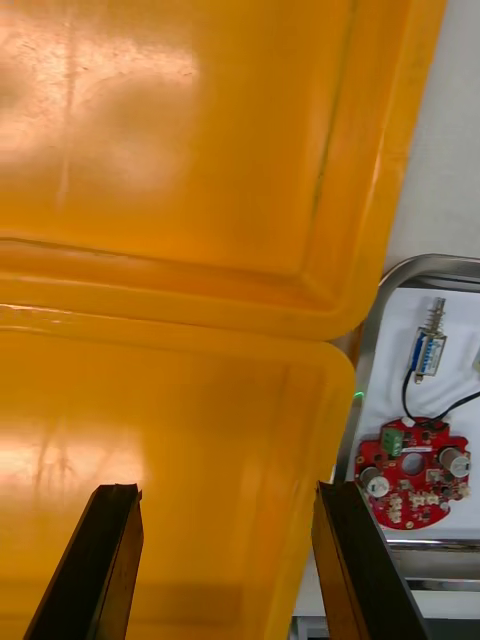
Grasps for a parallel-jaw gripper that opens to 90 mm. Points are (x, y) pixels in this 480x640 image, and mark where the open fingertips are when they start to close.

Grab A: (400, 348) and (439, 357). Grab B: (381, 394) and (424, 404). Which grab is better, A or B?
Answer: A

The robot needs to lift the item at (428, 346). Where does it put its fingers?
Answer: [[399, 341], [445, 350]]

